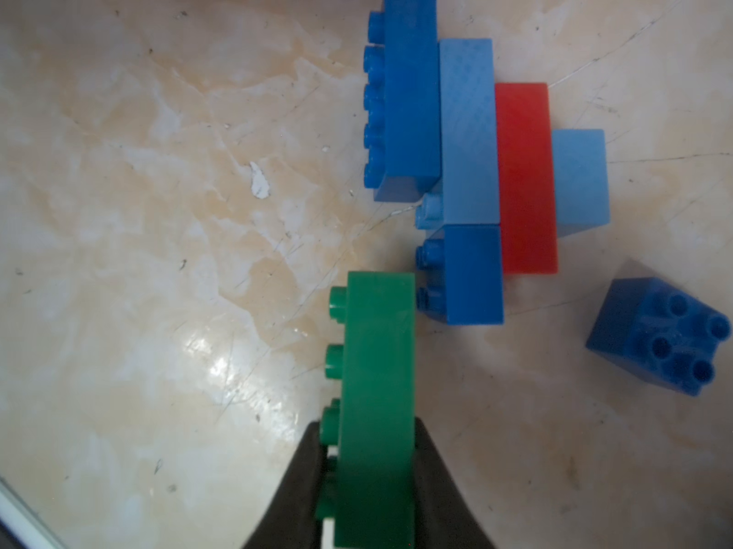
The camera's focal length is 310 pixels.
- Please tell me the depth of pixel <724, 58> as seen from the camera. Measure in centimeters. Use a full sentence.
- The camera is separated from pixel <724, 58> by 14.7 cm.
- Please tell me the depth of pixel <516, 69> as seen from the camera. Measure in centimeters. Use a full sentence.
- The camera is separated from pixel <516, 69> by 14.5 cm.
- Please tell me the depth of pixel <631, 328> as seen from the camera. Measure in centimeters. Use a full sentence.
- The camera is separated from pixel <631, 328> by 11.9 cm.
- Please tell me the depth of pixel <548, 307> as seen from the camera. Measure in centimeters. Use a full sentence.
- The camera is separated from pixel <548, 307> by 13.7 cm.
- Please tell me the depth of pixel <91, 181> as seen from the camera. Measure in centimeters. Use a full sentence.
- The camera is separated from pixel <91, 181> by 13.6 cm.
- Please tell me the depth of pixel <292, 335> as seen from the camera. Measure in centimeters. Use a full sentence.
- The camera is separated from pixel <292, 335> by 13.3 cm.
